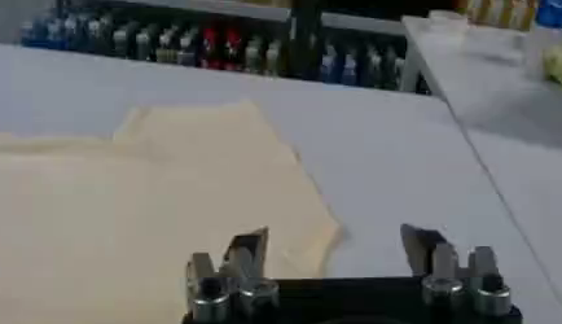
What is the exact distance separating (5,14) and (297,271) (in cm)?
166.2

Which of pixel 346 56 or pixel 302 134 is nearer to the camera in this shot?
pixel 302 134

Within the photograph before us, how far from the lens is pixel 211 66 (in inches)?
57.10

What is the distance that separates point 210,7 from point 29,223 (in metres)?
1.103

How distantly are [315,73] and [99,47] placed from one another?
71.0 centimetres

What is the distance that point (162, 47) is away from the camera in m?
1.426

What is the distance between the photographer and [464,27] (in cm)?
102.4

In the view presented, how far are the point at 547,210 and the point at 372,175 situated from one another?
0.193 meters

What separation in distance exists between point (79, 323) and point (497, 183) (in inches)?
16.89

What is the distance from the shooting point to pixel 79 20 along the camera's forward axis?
4.832 ft

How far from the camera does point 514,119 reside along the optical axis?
0.630m

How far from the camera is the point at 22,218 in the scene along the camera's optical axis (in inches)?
14.84

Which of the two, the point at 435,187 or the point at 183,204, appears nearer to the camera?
the point at 183,204

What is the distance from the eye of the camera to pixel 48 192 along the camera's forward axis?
16.05 inches

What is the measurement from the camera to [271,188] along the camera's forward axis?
0.436 metres

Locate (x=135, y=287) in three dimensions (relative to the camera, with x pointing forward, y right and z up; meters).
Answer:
(0.322, -0.103, -0.089)

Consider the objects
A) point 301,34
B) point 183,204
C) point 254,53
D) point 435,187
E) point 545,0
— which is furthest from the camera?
point 254,53

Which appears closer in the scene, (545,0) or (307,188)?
(307,188)

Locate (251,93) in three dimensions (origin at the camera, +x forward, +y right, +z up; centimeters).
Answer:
(62.0, -4.0, 9.7)

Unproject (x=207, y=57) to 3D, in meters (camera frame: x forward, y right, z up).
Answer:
(1.434, -0.236, 0.342)

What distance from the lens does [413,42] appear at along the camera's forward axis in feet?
3.183

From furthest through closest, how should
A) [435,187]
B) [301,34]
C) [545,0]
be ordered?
1. [301,34]
2. [545,0]
3. [435,187]

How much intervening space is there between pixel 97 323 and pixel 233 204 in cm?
15.3
